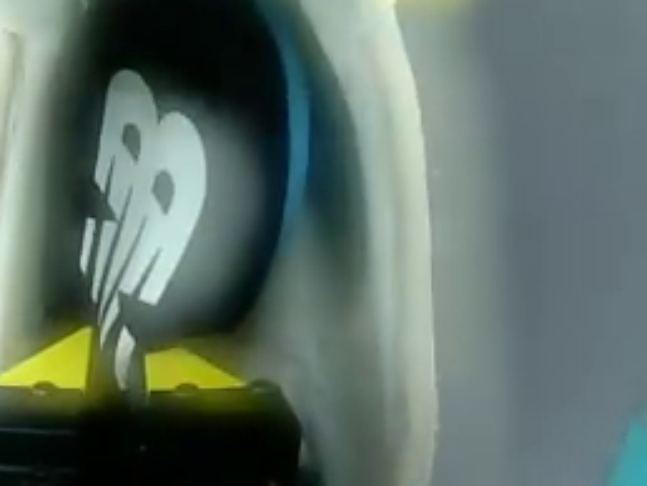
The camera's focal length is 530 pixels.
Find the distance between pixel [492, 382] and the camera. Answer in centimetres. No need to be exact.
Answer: about 19 cm
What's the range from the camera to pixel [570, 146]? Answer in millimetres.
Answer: about 173 mm
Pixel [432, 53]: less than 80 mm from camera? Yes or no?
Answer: no
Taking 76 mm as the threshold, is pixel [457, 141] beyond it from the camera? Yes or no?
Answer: yes
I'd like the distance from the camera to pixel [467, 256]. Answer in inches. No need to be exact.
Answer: about 7 in
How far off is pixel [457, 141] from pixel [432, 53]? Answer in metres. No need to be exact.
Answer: about 0.03 m
